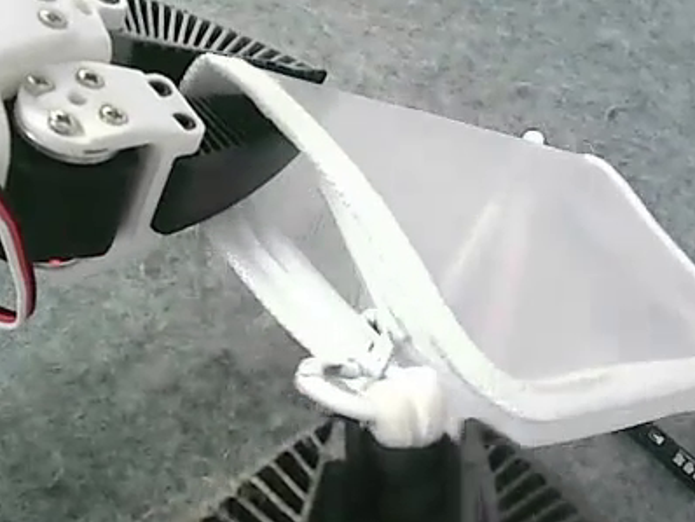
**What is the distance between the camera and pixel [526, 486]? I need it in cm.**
approx. 10.7 centimeters

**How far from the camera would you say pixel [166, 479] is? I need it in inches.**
approx. 11.4 inches

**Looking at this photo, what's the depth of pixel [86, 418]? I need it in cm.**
approx. 30.3 centimeters

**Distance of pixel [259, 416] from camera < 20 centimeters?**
no

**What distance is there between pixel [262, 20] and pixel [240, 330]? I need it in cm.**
approx. 18.0 centimeters

